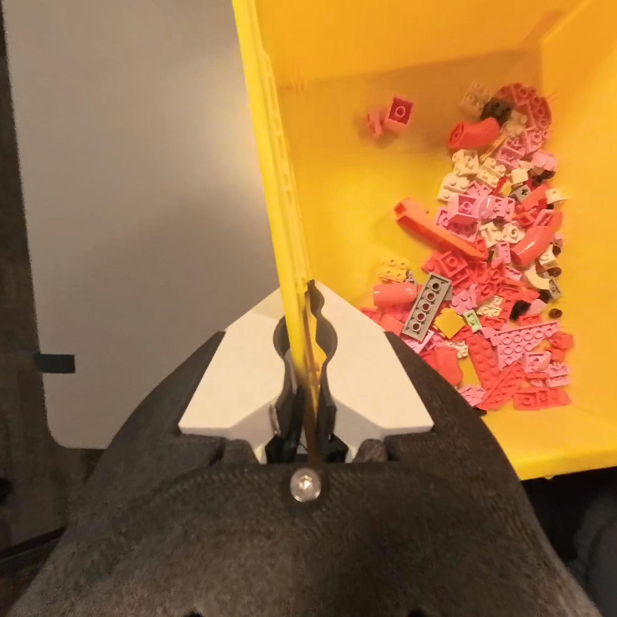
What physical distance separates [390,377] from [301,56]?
189mm

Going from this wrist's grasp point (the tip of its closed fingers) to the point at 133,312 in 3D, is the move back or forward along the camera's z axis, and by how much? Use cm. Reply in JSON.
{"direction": "forward", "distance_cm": 10.3}

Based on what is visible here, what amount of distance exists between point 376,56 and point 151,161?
0.208m

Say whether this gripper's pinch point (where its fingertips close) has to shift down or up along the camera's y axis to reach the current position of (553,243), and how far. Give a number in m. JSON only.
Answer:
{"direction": "up", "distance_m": 0.033}

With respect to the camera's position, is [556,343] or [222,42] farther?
[222,42]

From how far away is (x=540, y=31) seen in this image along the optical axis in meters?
0.164

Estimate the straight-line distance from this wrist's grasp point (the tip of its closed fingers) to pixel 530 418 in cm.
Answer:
20.1

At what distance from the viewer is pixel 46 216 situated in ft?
0.853

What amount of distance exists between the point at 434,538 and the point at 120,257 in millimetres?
306

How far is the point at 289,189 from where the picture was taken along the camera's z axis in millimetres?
120

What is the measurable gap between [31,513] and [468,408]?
186.0 cm

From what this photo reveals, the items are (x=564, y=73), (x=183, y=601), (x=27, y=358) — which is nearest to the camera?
(x=183, y=601)

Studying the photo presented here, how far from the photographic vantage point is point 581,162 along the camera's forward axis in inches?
6.61

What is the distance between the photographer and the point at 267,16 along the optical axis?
12.9cm

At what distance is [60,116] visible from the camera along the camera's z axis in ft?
0.827

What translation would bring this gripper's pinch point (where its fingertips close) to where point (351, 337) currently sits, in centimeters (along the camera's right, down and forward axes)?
(1.5, 2.5, -6.0)

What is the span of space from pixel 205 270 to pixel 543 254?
274 mm

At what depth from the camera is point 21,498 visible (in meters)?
1.137

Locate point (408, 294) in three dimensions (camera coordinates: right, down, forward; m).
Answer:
(0.072, -0.010, 0.185)

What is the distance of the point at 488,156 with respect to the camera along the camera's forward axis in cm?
18.3

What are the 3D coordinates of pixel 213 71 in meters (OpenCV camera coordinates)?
(-0.085, -0.212, 0.231)

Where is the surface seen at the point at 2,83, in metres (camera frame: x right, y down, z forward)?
(-1.240, -0.914, 1.050)

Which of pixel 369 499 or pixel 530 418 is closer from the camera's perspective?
pixel 369 499

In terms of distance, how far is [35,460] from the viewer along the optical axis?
1117 mm

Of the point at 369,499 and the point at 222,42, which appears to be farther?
the point at 222,42

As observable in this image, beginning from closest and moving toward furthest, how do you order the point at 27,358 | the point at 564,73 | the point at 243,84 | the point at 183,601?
the point at 183,601
the point at 564,73
the point at 243,84
the point at 27,358

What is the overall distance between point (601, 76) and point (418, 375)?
219mm
